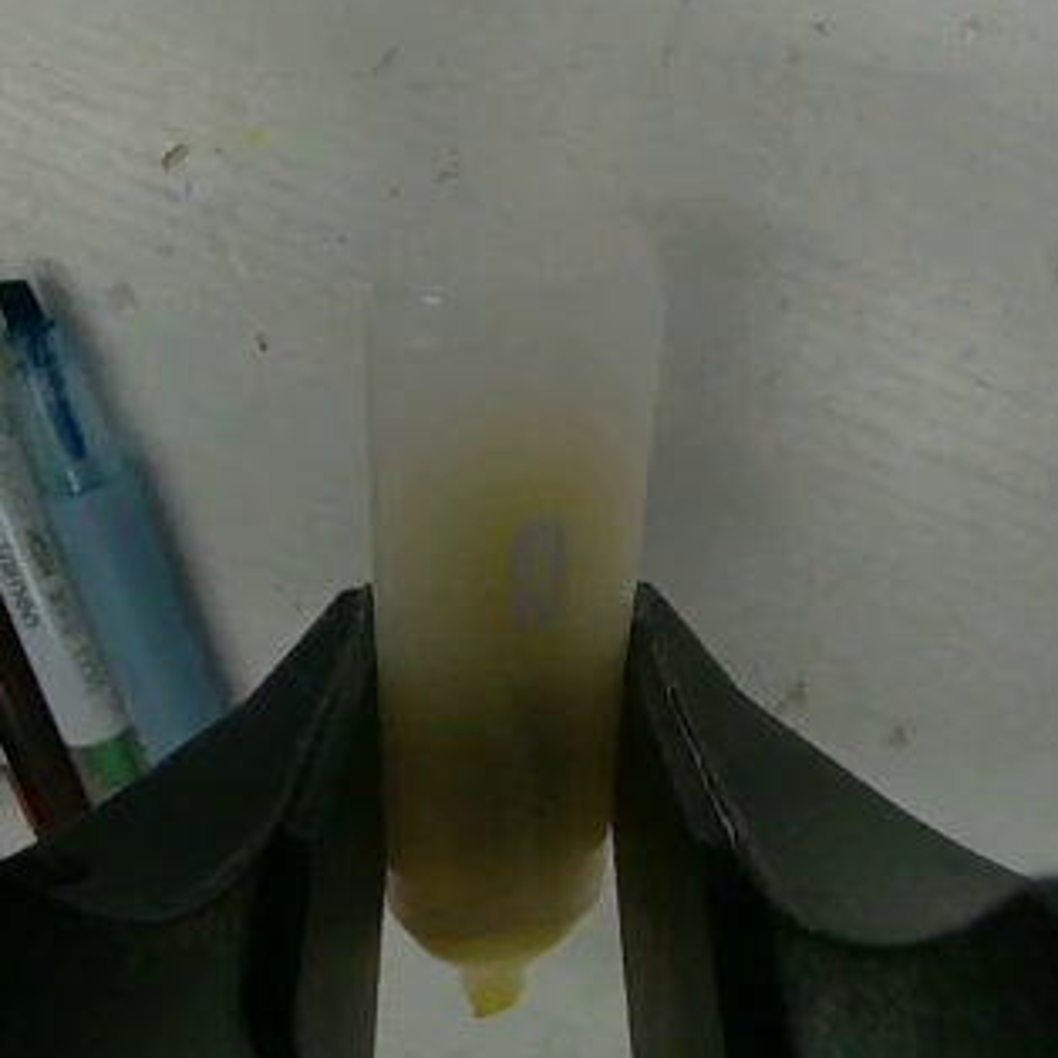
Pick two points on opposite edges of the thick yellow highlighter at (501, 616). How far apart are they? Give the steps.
Actual span ≈ 2.3 cm
Endpoints: (375, 616), (628, 616)
Span in pixels = 628 - 375 = 253 px
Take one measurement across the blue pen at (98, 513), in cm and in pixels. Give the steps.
Actual span ≈ 1.3 cm
Endpoints: (57, 529), (154, 492)
Span in pixels = √((154 - 57)² + (529 - 492)²) = 104 px
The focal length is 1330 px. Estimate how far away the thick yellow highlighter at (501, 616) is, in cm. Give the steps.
Depth = focal length × actual span / span in pixels = 1330 × 2.3 / 253 = 12.1 cm
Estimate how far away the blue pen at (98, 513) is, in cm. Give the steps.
Depth = focal length × actual span / span in pixels = 1330 × 1.3 / 104 = 16.6 cm
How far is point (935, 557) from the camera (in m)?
0.161
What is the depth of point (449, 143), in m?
0.147
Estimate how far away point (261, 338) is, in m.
0.157
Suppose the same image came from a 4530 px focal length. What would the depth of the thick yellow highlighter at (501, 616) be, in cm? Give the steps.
Depth = focal length × actual span / span in pixels = 4530 × 2.3 / 253 = 41.2 cm
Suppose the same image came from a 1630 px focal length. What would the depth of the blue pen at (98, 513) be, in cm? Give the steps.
Depth = focal length × actual span / span in pixels = 1630 × 1.3 / 104 = 20.4 cm
